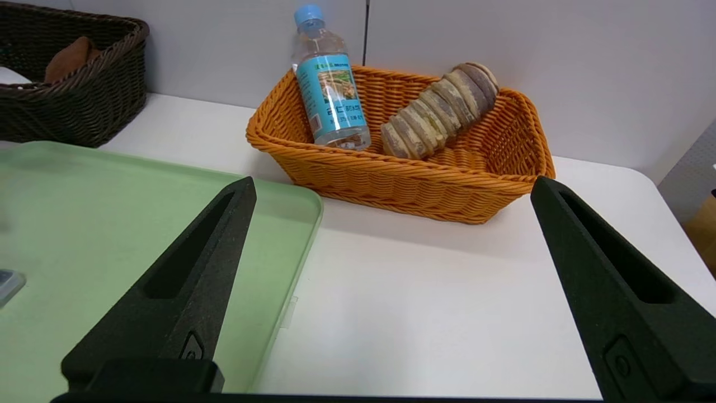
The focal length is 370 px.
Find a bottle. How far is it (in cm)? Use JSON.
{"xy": [319, 59], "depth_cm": 39.4}
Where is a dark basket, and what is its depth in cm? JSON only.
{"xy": [73, 111], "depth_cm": 39.6}
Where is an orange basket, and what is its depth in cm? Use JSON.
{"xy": [456, 186], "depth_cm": 32.7}
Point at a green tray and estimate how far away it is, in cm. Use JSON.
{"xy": [98, 206], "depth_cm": 37.9}
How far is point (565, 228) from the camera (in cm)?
10.2
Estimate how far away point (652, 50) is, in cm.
39.9
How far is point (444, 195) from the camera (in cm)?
35.5
